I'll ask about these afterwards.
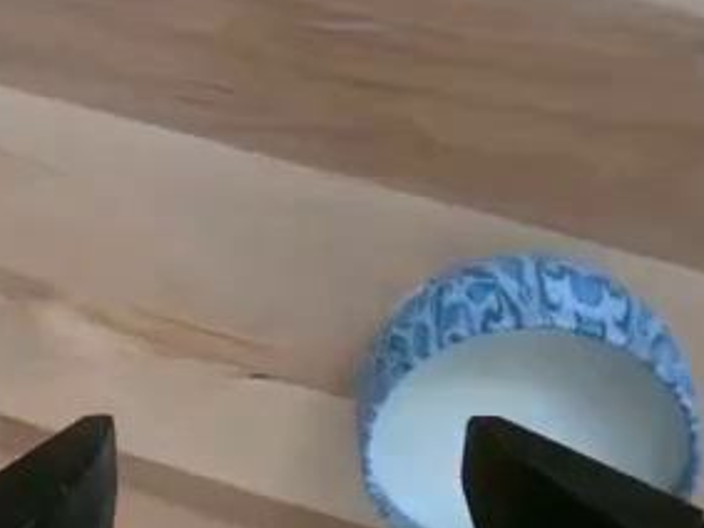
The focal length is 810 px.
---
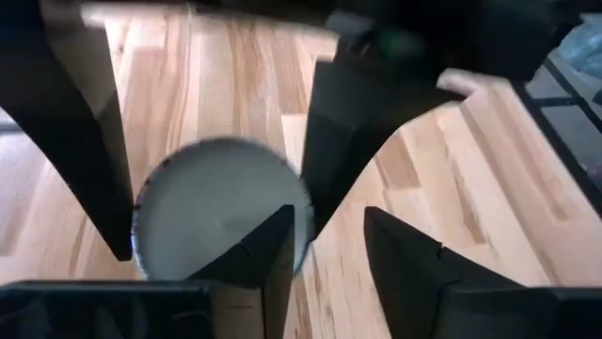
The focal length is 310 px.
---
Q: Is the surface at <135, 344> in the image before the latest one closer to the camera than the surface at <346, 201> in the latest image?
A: Yes.
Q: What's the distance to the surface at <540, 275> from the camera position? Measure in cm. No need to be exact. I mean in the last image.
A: 28cm.
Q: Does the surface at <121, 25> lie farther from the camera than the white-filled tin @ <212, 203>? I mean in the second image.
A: Yes.
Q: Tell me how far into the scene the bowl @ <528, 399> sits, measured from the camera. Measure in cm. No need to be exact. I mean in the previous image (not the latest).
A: 15cm.
